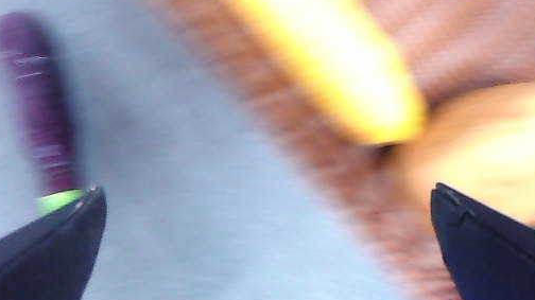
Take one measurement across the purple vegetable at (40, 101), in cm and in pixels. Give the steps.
True span: about 3.5 cm
Endpoints: (17, 109), (66, 93)
Span in the image = sqrt((66 - 17)^2 + (109 - 93)^2) = 52 px
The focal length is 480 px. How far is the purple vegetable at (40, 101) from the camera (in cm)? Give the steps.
Distance = focal length * true span / span in the image = 480 * 3.5 / 52 = 32.3 cm
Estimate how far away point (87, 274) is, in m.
0.12
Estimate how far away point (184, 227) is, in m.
0.35
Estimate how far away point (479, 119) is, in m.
0.27
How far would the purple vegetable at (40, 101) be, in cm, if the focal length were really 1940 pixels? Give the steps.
Distance = focal length * true span / span in the image = 1940 * 3.5 / 52 = 130.6 cm
